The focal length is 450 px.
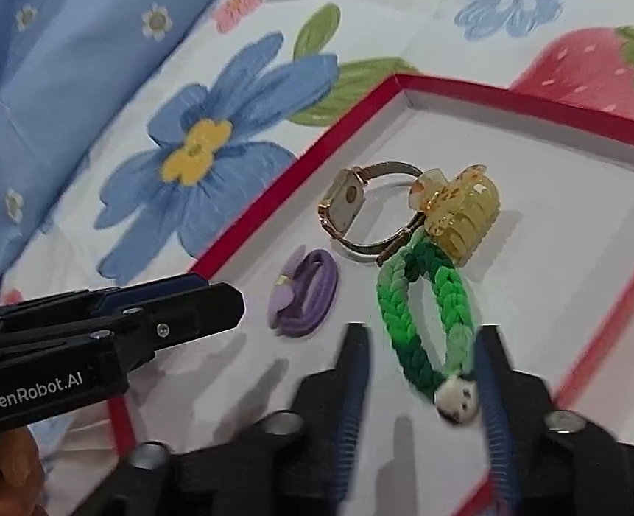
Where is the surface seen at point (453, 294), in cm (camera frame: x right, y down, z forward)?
(5.5, 1.5, 17.9)

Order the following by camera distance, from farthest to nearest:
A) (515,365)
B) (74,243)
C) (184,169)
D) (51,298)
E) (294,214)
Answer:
(74,243)
(184,169)
(294,214)
(51,298)
(515,365)

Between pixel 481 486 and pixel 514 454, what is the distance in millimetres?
59

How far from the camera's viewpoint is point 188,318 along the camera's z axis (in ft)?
0.55

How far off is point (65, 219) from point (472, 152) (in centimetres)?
46.5

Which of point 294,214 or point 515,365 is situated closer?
point 515,365

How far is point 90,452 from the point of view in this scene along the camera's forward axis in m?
0.24

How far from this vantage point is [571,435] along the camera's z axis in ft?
0.23

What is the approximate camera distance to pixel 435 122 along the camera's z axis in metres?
0.26

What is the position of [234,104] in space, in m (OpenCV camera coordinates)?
(-0.081, -0.139, 0.401)

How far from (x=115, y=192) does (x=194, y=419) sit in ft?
0.97

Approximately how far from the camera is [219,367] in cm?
25.0

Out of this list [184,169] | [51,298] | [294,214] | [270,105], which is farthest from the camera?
[184,169]

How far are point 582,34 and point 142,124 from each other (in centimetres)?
46.5

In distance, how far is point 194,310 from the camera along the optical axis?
6.76 inches

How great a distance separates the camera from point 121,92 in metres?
0.55

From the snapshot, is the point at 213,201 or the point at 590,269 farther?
the point at 213,201

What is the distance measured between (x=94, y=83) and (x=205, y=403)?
0.49 m

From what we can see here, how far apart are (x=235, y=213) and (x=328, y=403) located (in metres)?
0.23

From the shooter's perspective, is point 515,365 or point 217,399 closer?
point 515,365

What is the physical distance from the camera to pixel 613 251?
156 mm

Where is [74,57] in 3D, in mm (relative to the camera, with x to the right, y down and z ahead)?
(-350, -258, 519)

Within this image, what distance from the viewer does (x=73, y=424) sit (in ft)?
0.82
